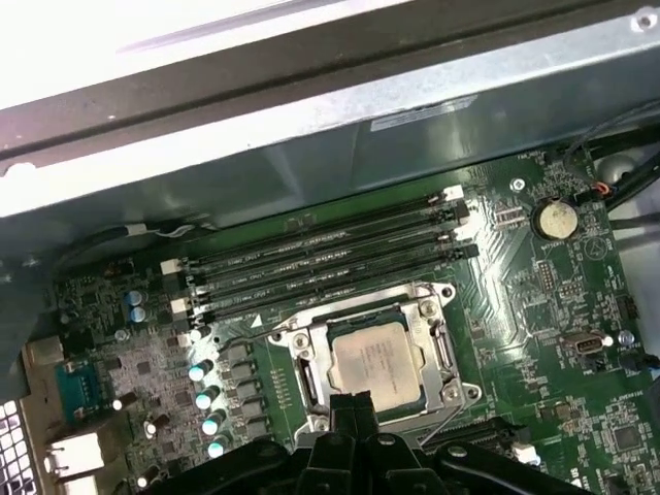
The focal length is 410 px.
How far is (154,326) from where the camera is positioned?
22.1 cm

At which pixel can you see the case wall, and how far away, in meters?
(310, 123), 0.073 meters

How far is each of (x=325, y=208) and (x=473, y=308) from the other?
0.315ft

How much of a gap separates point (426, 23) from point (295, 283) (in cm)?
16.3

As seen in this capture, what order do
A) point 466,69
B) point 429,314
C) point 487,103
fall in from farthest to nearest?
1. point 429,314
2. point 487,103
3. point 466,69

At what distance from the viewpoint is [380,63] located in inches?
2.84

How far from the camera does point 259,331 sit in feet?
0.72

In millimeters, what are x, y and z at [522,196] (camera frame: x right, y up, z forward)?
(105, 30, 221)

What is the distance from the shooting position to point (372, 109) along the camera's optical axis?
2.86 inches

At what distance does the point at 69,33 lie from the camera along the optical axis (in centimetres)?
24.4

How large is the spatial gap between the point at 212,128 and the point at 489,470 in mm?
99

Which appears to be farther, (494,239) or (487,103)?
(494,239)

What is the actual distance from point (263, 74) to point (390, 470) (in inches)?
3.54

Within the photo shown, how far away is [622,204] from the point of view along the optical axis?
0.775 feet

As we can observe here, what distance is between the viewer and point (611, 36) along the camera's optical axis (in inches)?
2.82

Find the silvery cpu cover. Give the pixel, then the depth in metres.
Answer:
[310,356], 0.217 metres

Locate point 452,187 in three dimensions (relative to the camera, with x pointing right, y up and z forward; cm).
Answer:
(6.2, 3.2, 20.4)

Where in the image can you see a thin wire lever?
(448, 419)

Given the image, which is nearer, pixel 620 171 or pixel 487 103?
pixel 487 103

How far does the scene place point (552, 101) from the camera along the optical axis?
13.5 cm
